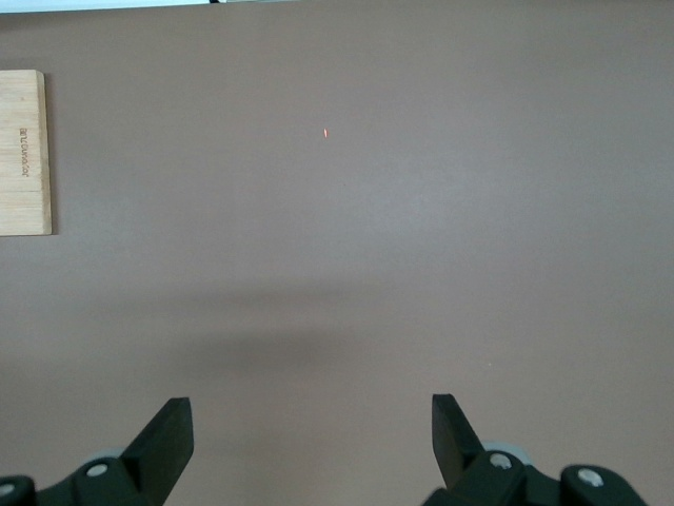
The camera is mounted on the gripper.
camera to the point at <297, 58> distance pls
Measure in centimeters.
About 59.1 centimeters.
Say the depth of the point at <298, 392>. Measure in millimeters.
About 611 millimeters.
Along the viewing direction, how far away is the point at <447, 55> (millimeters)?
About 583 millimeters.
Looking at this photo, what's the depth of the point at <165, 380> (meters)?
About 0.615 meters.
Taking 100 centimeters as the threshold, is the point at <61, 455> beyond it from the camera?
No.
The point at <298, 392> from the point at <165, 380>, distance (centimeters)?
About 20.3 centimeters.
